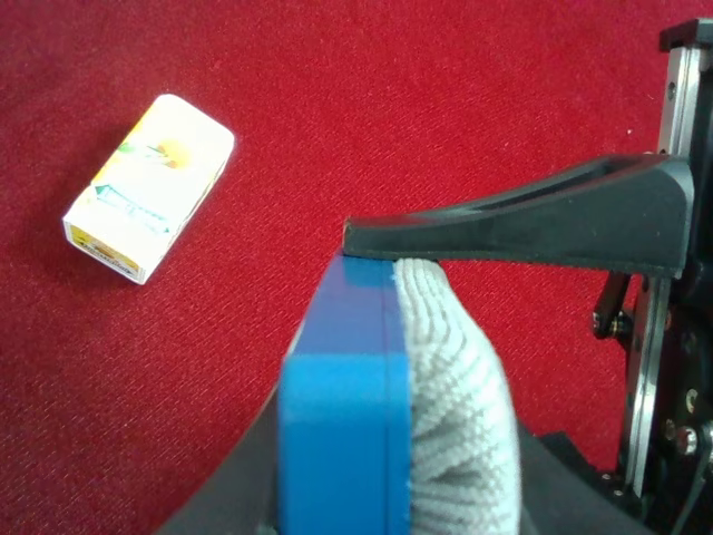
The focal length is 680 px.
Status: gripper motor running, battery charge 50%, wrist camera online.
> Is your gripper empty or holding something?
Holding something
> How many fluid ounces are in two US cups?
Two US cups hold 16 US fluid ounces.
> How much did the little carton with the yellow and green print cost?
I can't tell its price from what I see.
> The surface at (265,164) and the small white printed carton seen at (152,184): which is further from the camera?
The surface at (265,164)
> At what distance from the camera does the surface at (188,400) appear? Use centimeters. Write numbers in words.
Thirty-three centimetres
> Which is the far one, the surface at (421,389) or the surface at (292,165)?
The surface at (292,165)
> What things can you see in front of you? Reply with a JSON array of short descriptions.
["small white printed carton", "blue and white object in the gripper", "black gripper finger", "metal rail", "red cloth surface"]
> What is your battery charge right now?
50%
